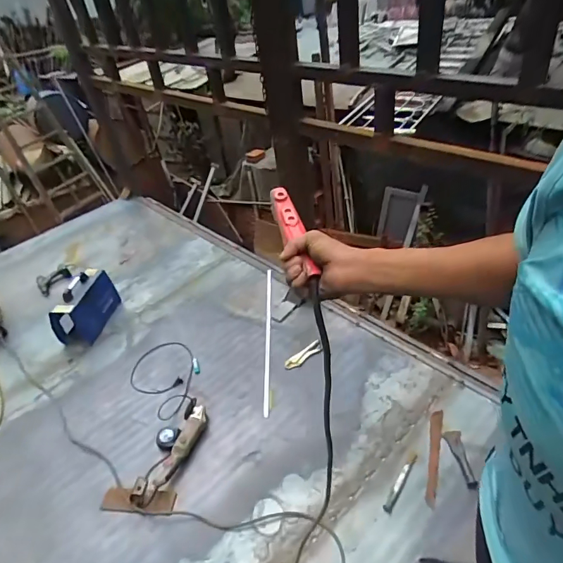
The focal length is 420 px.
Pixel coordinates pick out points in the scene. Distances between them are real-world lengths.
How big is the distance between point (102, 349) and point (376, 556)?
1.54m

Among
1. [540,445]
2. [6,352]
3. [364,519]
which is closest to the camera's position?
[540,445]

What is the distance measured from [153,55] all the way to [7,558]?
2.26 metres

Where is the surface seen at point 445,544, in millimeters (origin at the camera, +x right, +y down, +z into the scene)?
(499, 801, 1280)

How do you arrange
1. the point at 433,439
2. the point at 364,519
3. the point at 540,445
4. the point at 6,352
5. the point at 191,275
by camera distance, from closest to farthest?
the point at 540,445
the point at 364,519
the point at 433,439
the point at 6,352
the point at 191,275

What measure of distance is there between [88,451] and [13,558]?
0.41 meters

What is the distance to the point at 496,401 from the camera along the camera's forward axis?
1.63m

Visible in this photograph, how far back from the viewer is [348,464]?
1543 mm

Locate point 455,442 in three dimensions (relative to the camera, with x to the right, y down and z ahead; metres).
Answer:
(0.629, 0.583, 1.521)

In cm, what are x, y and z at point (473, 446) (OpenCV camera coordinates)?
(67.3, 58.0, 147.1)

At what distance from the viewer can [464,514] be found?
132.3cm

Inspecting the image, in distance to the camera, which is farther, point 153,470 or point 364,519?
point 153,470

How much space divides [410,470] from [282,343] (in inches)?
32.90

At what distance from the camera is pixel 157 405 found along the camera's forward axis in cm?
183.7

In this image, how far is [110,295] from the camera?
2.32 meters

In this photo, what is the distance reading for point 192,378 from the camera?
1.95 m

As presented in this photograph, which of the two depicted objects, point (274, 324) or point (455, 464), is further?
point (274, 324)

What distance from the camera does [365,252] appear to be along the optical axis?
54.1 centimetres

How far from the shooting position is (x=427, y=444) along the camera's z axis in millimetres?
1540

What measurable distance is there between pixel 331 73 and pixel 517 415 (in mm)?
1440

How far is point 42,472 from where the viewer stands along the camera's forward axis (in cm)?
161.7

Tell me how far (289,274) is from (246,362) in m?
1.50

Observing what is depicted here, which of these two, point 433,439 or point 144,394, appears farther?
point 144,394
